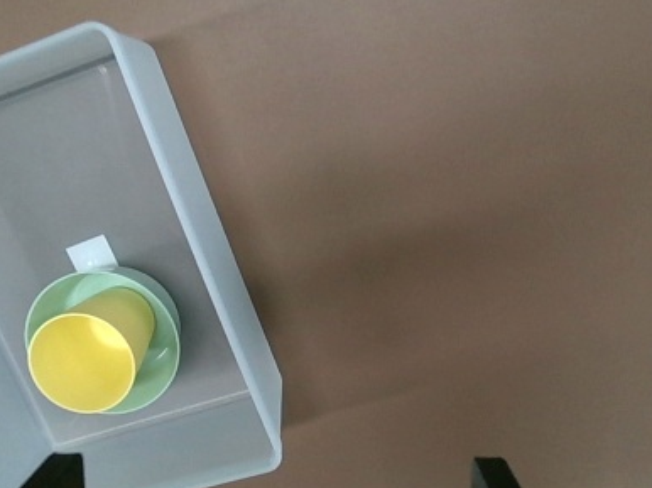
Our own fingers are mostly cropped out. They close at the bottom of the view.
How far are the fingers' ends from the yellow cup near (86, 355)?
33.2 cm.
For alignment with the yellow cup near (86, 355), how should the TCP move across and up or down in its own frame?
Left 15.5 cm, then down 5.8 cm.
